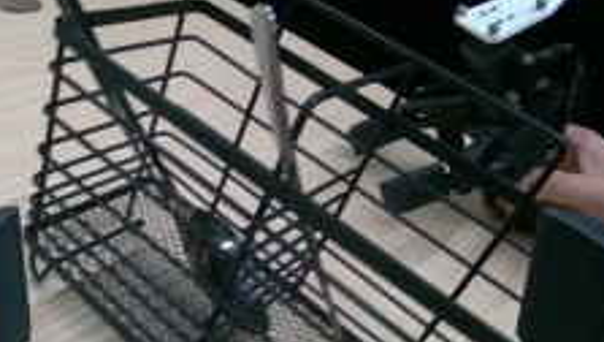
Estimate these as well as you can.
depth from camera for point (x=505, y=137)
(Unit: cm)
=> Roughly 38 centimeters
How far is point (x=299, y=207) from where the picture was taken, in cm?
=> Roughly 15 centimeters
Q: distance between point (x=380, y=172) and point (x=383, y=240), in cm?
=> Roughly 9 centimeters
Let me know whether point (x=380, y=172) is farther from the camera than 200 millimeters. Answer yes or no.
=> Yes
